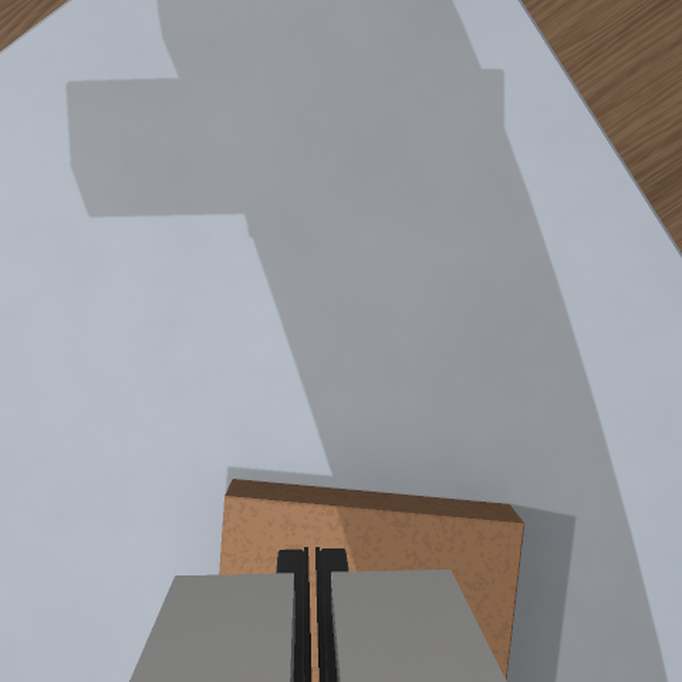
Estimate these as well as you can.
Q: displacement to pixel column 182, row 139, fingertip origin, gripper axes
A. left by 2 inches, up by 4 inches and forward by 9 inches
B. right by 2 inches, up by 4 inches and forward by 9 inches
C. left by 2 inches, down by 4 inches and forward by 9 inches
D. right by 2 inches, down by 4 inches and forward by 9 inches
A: A
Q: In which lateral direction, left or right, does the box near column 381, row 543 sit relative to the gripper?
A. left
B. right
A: B
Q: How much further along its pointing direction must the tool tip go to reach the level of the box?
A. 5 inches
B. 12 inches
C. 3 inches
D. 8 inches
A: D
